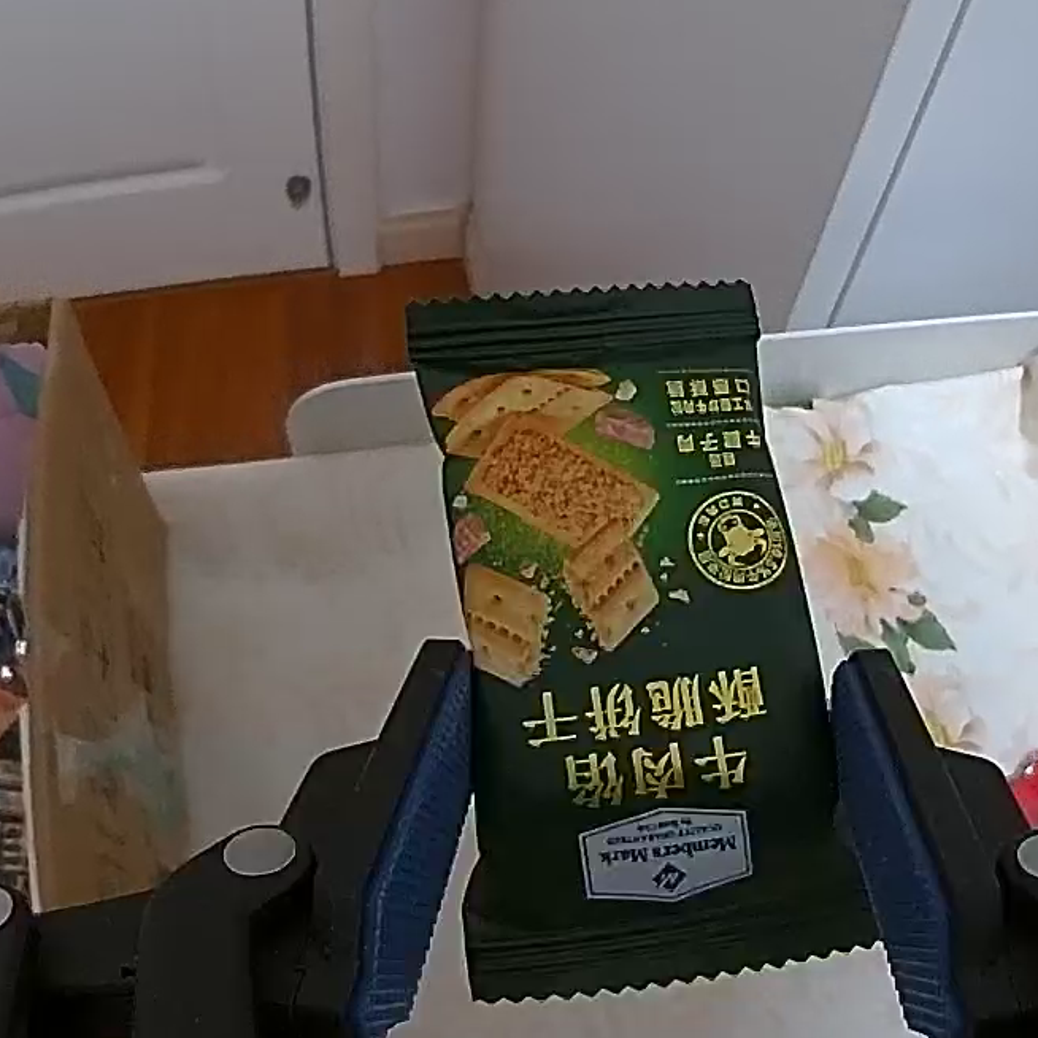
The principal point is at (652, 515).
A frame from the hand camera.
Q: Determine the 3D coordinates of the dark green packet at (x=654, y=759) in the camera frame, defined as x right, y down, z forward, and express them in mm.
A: (0, 41, 114)
